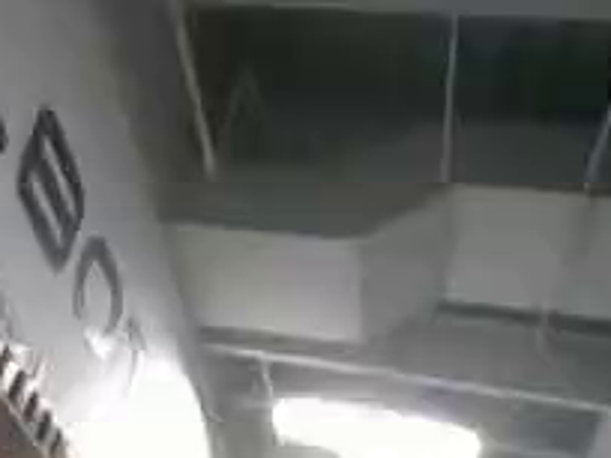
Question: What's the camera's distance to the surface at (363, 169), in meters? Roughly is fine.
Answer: Approximately 5.05 meters.

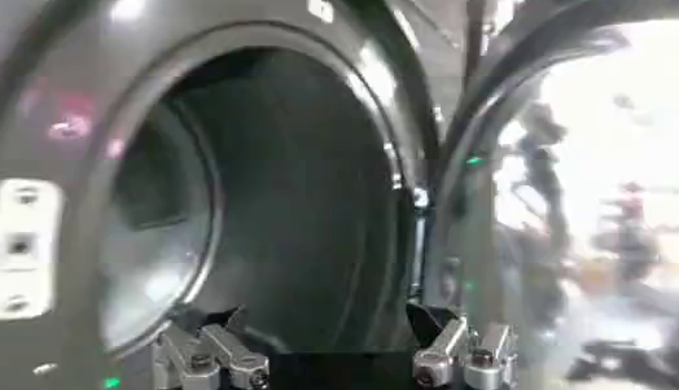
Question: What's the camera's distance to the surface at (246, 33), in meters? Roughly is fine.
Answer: Approximately 0.37 meters.

